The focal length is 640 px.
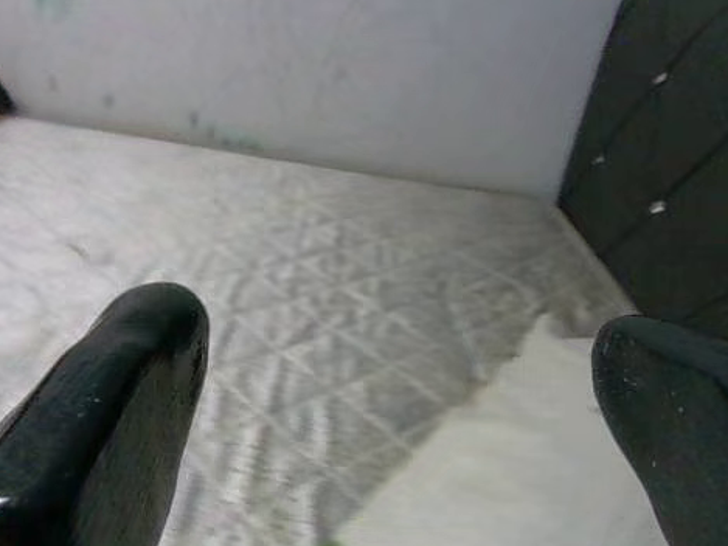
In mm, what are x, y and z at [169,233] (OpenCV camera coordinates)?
(-309, -62, 1006)

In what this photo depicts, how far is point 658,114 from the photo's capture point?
3.460ft

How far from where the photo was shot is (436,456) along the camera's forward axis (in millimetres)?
486

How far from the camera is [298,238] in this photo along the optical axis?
1.075 m

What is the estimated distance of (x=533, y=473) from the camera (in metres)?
0.446

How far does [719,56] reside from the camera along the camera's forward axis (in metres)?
0.921

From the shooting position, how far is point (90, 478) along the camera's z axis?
0.198 feet

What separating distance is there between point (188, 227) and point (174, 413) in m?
0.993

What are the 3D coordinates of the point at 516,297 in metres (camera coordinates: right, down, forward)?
(0.245, 0.039, 1.017)

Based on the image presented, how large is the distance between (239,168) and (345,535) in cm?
100.8

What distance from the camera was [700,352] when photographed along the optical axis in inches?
3.16

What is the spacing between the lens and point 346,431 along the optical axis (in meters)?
0.676

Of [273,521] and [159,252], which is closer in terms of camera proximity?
[273,521]

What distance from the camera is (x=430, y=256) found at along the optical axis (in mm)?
1092

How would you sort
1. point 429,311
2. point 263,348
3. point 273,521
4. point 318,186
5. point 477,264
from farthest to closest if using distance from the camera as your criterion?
point 318,186 > point 477,264 > point 429,311 > point 263,348 > point 273,521

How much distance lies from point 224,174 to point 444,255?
0.482 metres

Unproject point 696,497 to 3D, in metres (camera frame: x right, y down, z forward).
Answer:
(0.041, 0.028, 0.077)

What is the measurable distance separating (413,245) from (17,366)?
0.656 meters

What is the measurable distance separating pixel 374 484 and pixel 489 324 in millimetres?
380

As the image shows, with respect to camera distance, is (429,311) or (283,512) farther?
(429,311)

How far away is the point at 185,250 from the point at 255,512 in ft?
1.673

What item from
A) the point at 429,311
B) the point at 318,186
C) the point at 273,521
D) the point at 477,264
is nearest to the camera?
the point at 273,521

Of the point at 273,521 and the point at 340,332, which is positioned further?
the point at 340,332
